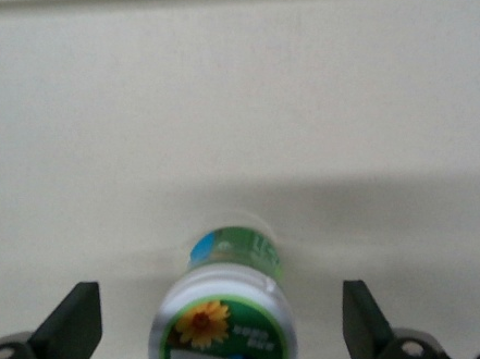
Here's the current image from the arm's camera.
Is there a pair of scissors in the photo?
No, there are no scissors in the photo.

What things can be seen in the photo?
A labelled container, two gripper fingers, a pale surface

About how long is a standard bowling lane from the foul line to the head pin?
A standard bowling lane is about 18.3 metres (60 feet) from the foul line to the head pin.

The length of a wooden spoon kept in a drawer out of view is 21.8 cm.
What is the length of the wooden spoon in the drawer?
21.8 cm

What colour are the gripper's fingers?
The gripper's fingers are black.

